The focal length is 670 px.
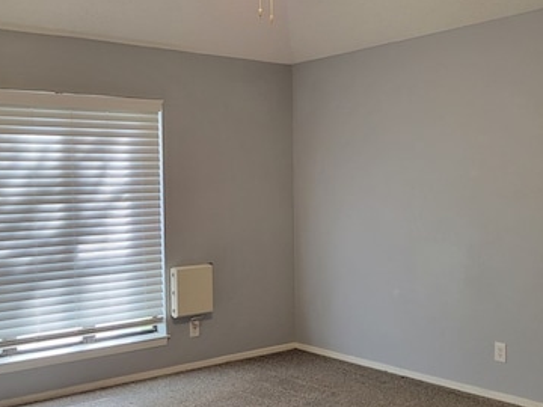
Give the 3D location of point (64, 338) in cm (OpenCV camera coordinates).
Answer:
(-139, 91, 439)

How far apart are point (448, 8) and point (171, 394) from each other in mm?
3072

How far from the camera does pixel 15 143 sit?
4.16 metres

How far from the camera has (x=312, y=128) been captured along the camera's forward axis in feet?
18.0

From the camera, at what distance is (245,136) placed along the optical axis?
5.32 meters

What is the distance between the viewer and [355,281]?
5180mm

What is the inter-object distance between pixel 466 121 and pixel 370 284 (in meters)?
1.40

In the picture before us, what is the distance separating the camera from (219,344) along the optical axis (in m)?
5.15

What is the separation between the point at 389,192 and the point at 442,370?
1.31 meters

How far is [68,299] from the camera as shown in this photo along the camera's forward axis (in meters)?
4.40

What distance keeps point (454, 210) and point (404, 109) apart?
82 cm

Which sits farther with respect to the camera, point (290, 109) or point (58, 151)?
point (290, 109)

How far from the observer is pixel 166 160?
485cm

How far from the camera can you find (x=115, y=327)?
4615 mm

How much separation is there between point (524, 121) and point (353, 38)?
56.5 inches

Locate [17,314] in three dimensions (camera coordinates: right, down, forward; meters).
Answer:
(-1.63, 0.71, 4.19)

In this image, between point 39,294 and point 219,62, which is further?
point 219,62

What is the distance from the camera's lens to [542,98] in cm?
407

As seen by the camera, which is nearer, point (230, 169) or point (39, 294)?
point (39, 294)

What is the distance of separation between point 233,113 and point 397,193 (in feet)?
4.64

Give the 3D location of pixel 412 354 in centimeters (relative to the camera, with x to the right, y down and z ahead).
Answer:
(101, 109, 479)
